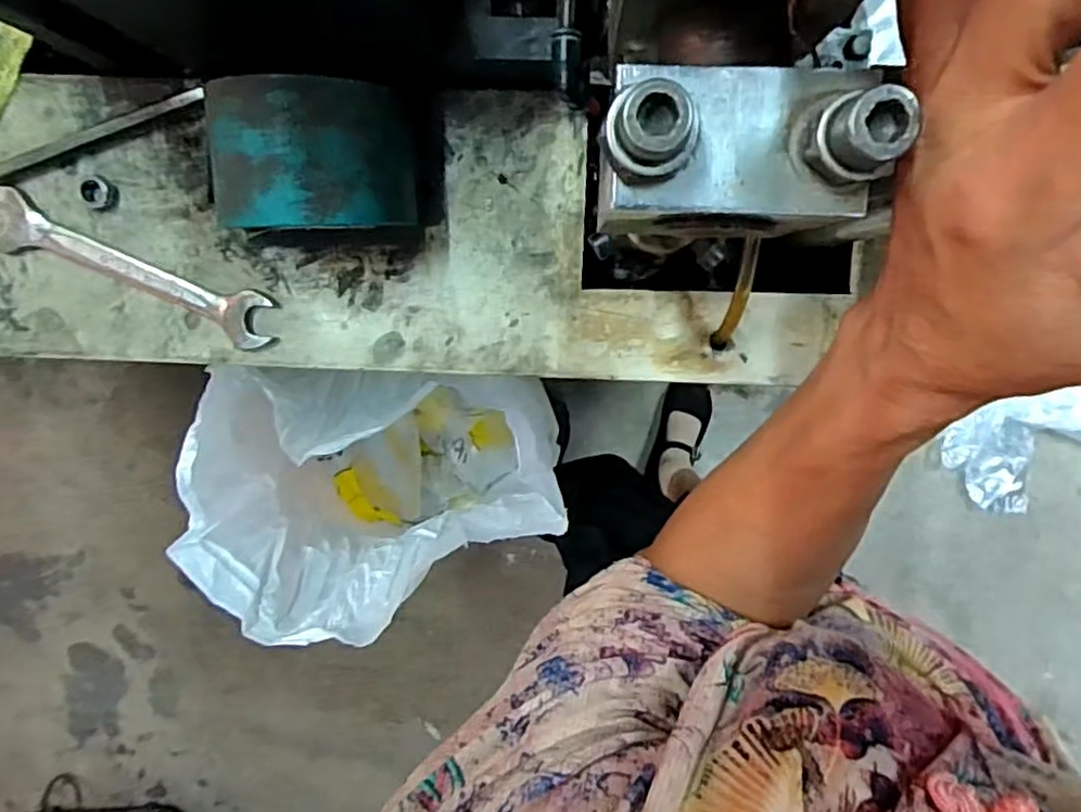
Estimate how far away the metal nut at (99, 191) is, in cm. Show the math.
Opposite edges: (79, 193), (119, 193)
Real span: about 2.2 cm
Span in pixels = 119 - 79 = 40 px
Focal length: about 690 px
Distance from the camera = focal length * real span / span in pixels = 690 * 2.2 / 40 = 38.0 cm
